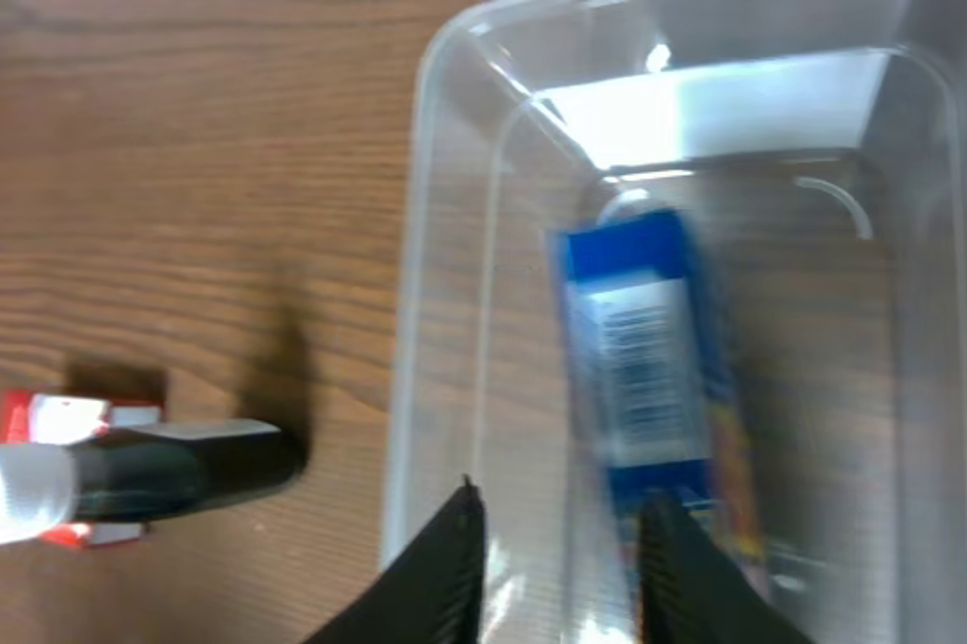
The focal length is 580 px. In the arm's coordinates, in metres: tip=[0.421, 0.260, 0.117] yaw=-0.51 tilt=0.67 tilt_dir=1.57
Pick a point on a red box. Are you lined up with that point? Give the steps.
Red box: at (52, 419)
Spot straight below the gripper: (641, 488)
Error right in the image ≈ -0.301 m
Error up in the image ≈ 0.010 m
Image right, in the arm's axes = (cos(yaw), sin(yaw)) = (cos(-0.51), sin(-0.51)) = (0.873, -0.488)
Image up, in the arm's axes = (-sin(yaw), cos(yaw)) = (0.488, 0.873)
Move = error right × image right + error up × image up = -0.301 × (0.873, -0.488) + 0.010 × (0.488, 0.873) = (-0.258, 0.156) m
Target = tip + move = (0.421, 0.260) + (-0.258, 0.156) = (0.163, 0.416) m
Distance to move = √((-0.258)² + 0.156²) = 0.301 m
Lined up (within 0.02 m)? 0.301 ≥ 0.02, so no
